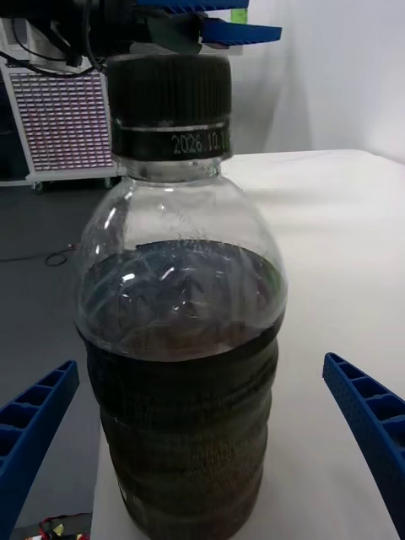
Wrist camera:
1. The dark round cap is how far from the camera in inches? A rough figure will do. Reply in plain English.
It's about 3 inches away.
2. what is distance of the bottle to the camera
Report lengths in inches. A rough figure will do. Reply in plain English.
It's 3 inches away.
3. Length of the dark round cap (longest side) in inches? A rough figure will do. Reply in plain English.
1 inch, roughly.
